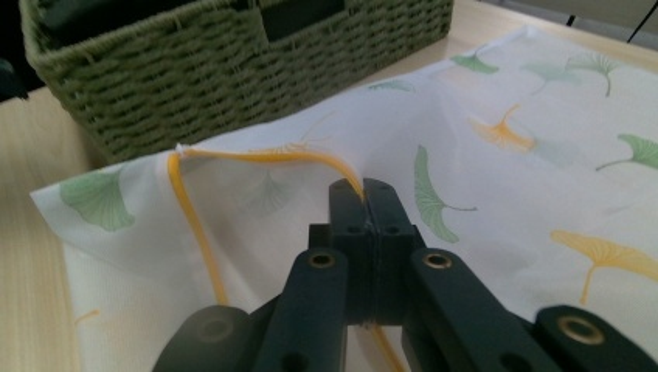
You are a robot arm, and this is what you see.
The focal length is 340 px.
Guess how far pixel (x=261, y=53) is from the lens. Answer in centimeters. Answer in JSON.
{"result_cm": 27.3}
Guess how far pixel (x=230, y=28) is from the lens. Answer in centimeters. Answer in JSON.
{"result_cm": 24.7}
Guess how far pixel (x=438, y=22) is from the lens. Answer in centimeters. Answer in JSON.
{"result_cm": 37.0}
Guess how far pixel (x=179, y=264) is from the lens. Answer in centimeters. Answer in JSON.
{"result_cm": 20.9}
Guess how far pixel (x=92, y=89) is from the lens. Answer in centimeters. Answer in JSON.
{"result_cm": 21.7}
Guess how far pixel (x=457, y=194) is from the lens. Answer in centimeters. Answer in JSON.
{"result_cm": 24.3}
